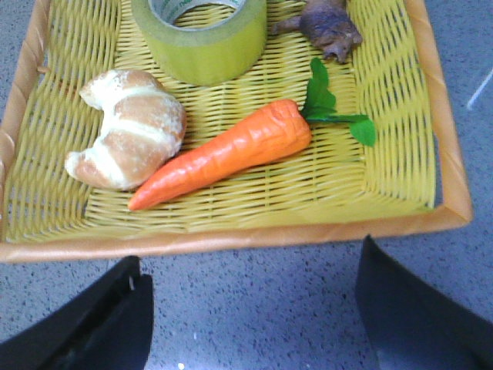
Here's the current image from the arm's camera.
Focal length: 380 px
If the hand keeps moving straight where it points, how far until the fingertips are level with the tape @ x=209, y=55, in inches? 8.4
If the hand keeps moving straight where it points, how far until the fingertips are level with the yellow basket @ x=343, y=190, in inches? 6.4
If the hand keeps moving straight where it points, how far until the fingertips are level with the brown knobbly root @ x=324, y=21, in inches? 9.5
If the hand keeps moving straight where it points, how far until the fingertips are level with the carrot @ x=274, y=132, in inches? 6.3
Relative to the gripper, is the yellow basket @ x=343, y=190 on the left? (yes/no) no
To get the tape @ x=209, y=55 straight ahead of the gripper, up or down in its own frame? up
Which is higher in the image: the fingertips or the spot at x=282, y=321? the fingertips
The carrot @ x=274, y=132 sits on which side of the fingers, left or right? right
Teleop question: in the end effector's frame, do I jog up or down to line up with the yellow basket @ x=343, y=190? down
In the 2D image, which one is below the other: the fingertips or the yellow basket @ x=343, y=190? the fingertips
